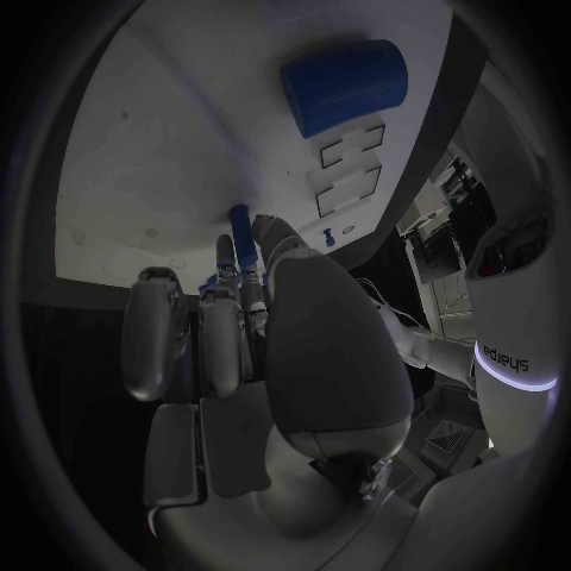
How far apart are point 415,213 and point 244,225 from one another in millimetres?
1671

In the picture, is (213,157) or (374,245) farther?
(374,245)

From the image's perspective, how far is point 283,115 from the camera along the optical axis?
78mm

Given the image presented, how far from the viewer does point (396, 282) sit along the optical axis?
4.109ft

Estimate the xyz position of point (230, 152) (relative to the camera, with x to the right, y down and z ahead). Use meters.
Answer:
(-0.030, -0.061, 0.078)

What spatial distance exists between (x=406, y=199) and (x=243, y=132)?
1.027 feet

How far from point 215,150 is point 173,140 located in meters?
0.02

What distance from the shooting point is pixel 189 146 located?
64mm

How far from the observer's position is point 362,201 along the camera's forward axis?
0.19 meters

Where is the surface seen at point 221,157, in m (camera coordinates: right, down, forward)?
(-0.035, -0.059, 0.078)

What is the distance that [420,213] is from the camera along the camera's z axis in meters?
1.06

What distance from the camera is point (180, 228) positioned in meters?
0.11

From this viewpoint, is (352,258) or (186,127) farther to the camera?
(352,258)

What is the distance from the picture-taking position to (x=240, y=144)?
86 millimetres

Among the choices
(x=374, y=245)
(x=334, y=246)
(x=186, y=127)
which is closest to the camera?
(x=186, y=127)

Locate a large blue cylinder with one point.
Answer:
(345, 85)

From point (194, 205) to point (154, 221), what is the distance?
33 millimetres

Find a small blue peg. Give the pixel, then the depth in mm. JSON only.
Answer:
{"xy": [240, 225], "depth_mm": 117}

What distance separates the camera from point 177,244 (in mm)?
126
